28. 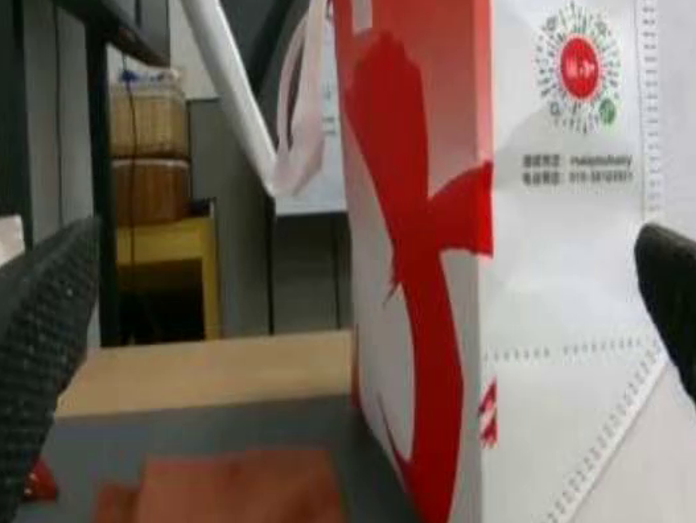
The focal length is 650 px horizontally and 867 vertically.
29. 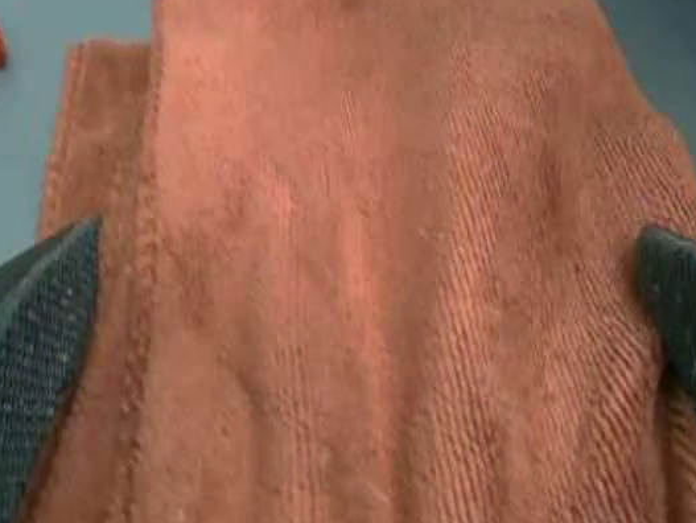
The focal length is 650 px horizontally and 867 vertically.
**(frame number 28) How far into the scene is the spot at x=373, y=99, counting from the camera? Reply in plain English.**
Its depth is about 37.4 cm.

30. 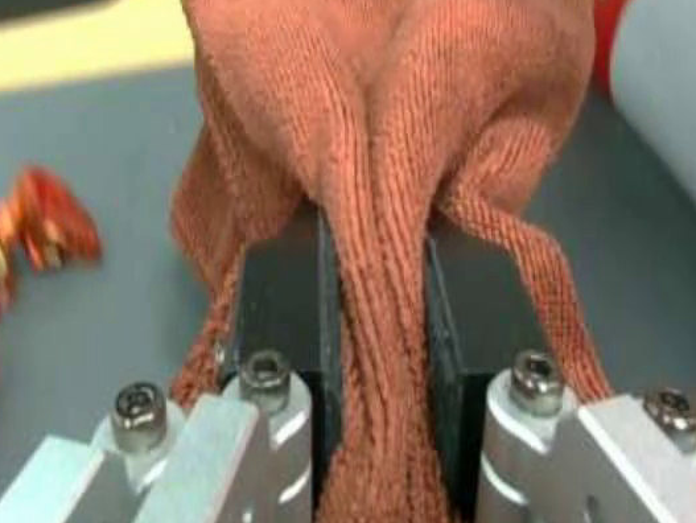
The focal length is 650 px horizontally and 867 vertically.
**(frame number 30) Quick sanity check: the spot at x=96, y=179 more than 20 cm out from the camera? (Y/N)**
Y

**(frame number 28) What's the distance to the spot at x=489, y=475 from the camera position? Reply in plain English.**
Looks like 30.5 cm.

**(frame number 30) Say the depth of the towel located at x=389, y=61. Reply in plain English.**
The towel located at x=389, y=61 sits about 13.9 cm away.

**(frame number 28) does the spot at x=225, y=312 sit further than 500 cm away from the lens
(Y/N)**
N

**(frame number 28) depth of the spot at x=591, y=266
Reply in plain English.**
I'd estimate 30.9 cm.

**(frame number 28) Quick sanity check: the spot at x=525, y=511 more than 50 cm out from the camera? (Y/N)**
N

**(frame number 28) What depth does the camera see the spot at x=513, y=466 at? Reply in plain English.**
It's roughly 30.7 cm from the lens.

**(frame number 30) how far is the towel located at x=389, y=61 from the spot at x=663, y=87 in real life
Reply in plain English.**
I get 14.2 cm.

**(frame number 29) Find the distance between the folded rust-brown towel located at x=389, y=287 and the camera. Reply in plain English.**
The camera is 12.6 cm from the folded rust-brown towel located at x=389, y=287.

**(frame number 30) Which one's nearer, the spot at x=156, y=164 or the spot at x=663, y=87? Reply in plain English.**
The spot at x=663, y=87 is the nearer one.

